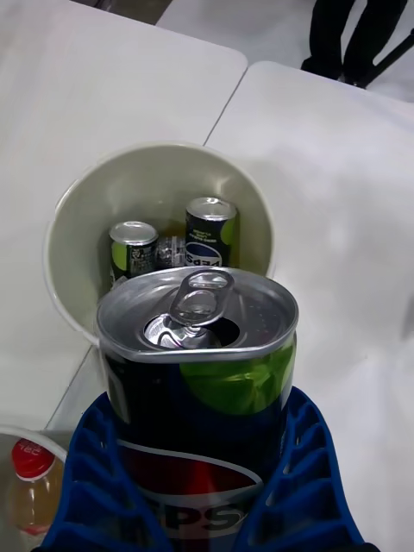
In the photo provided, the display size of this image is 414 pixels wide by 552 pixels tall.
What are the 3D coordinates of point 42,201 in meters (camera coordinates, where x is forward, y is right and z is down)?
(0.578, -0.280, -0.131)

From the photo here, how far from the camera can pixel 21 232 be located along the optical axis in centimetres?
56.1

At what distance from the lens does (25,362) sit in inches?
19.42

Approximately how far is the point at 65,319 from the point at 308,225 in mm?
402

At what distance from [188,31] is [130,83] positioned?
1.443m

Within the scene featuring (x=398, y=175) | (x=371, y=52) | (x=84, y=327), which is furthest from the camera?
(x=371, y=52)

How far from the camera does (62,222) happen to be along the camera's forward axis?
31.8cm

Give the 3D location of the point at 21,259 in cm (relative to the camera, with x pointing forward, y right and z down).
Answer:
(54.5, -29.9, -3.0)

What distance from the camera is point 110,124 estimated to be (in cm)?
62.2

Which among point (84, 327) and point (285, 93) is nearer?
point (84, 327)

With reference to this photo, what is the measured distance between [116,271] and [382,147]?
1.652 feet

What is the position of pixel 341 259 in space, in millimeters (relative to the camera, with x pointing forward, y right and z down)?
(521, 208, -29)

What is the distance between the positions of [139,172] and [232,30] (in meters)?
1.834

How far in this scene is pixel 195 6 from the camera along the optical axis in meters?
1.820

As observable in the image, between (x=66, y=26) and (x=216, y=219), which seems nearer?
(x=216, y=219)

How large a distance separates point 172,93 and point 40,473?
2.066ft

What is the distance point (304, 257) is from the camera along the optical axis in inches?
20.66

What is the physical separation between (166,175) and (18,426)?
40.0cm

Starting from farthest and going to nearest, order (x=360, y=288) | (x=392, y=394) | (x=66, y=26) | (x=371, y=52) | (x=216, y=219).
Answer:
(x=371, y=52), (x=66, y=26), (x=360, y=288), (x=392, y=394), (x=216, y=219)

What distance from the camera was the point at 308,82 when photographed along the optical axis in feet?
2.074

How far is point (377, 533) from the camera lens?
1.342ft

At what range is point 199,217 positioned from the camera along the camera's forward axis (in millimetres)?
343

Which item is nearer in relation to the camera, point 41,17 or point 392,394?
point 392,394
